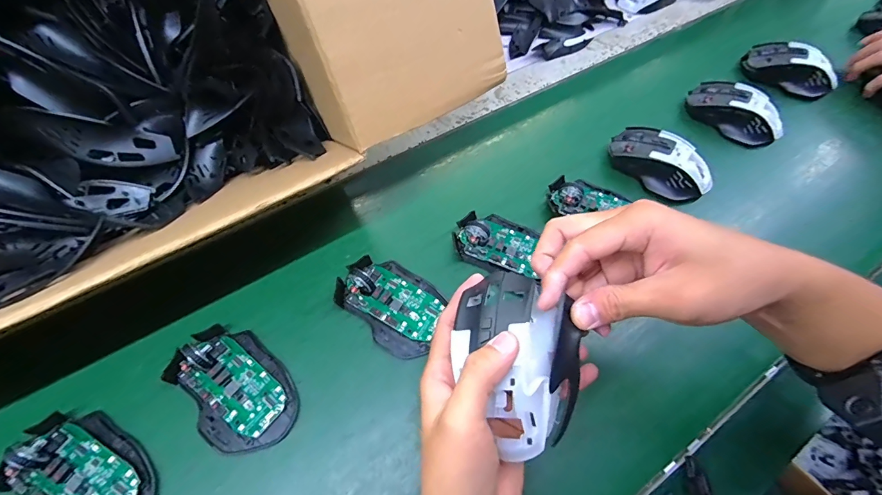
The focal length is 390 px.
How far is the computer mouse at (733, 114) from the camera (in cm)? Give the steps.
Edge pixels: (687, 93), (783, 134)
Real size ≈ 13.2 cm
Size in pixels = √((783 − 687)² + (134 − 93)²) = 104 px
Depth = focal length × real size / size in pixels = 390 × 13.2 / 104 = 49.5 cm
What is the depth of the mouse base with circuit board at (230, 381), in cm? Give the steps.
Edge pixels: (195, 333), (274, 445)
Real size ≈ 11.2 cm
Size in pixels = √((274 − 195)² + (445 − 333)²) = 137 px
Depth = focal length × real size / size in pixels = 390 × 11.2 / 137 = 31.9 cm
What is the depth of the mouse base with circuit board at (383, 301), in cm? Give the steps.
Edge pixels: (336, 278), (431, 340)
Real size ≈ 10.5 cm
Size in pixels = √((431 − 336)² + (340 − 278)²) = 113 px
Depth = focal length × real size / size in pixels = 390 × 10.5 / 113 = 36.2 cm
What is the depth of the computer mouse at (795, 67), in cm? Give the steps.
Edge pixels: (746, 52), (838, 85)
Real size ≈ 13.4 cm
Size in pixels = √((838 − 746)² + (85 − 52)²) = 98 px
Depth = focal length × real size / size in pixels = 390 × 13.4 / 98 = 53.3 cm
